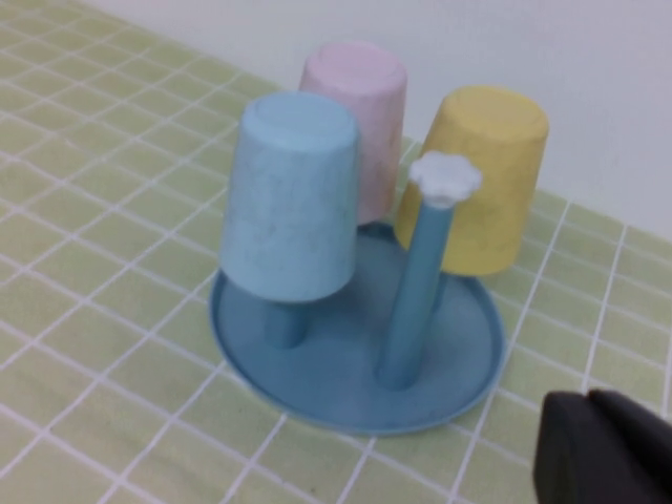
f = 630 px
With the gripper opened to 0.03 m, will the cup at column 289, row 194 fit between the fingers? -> no
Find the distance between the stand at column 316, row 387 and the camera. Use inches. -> 14.5 in
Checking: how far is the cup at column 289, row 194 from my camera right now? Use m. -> 0.297 m
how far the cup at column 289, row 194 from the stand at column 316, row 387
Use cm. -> 12.8 cm
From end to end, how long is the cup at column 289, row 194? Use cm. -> 10.7 cm
